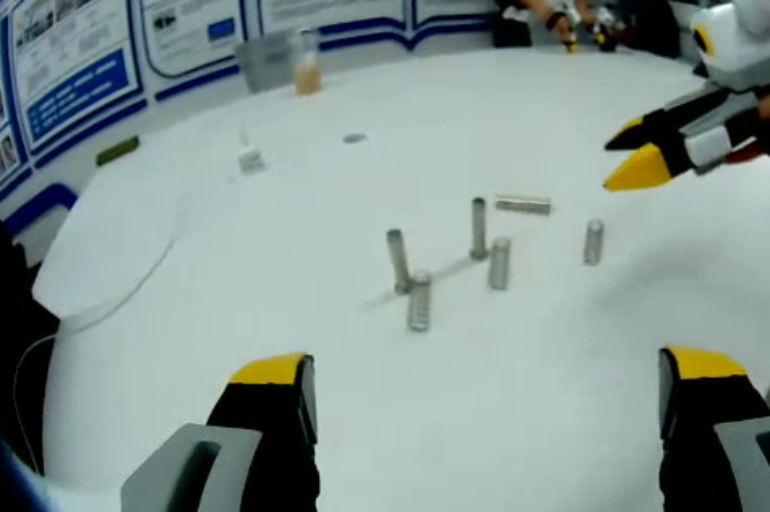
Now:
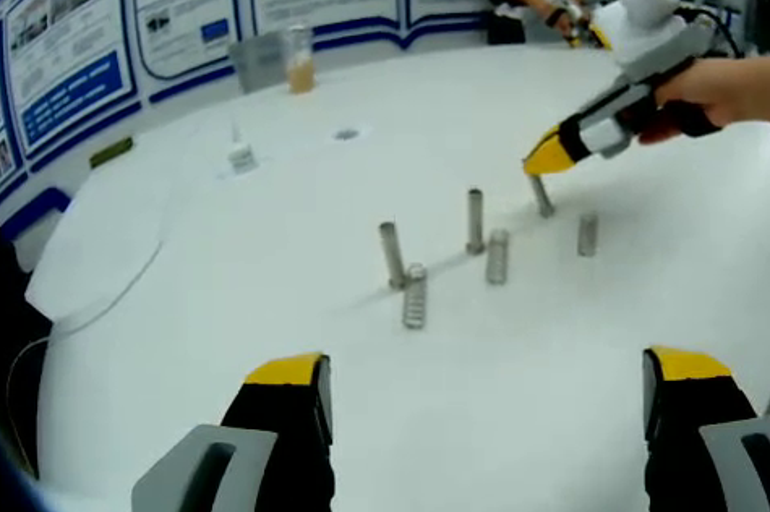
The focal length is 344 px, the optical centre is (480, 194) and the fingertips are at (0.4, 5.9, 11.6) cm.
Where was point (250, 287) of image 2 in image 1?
[258, 290]
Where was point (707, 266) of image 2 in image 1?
[712, 275]
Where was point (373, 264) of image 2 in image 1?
[379, 270]
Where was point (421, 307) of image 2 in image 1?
[426, 311]
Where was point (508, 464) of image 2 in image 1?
[509, 463]
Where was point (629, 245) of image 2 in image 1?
[634, 254]
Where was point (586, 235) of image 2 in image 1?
[592, 244]
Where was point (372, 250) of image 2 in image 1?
[378, 256]
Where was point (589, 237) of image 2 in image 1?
[595, 246]
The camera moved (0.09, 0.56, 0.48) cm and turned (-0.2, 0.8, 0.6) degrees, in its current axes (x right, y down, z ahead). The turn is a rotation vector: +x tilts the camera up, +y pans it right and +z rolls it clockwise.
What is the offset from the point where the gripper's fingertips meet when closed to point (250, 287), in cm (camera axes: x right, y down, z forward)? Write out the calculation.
Same point in image 1: (258, 290)
Lens distortion: too large to triangulate
Depth by eye ≈ 24.3 cm
Right of the camera ≈ -20.0 cm
Down from the camera ≈ 8.1 cm
From the fingertips = (right, down, depth) - fingertips = (-20.0, 8.1, 24.3) - (0.4, 5.9, 11.6) = (-20.4, 2.2, 12.7) cm
Between the fingers? no
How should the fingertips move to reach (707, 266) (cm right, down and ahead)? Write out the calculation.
Same point in image 1: (712, 275)
Lens distortion: too large to triangulate
Depth by eye ≈ 26.5 cm
Right of the camera ≈ 21.2 cm
Down from the camera ≈ 6.7 cm
From the fingertips = (right, down, depth) - fingertips = (21.2, 6.7, 26.5) - (0.4, 5.9, 11.6) = (20.8, 0.8, 14.9) cm
Between the fingers? no
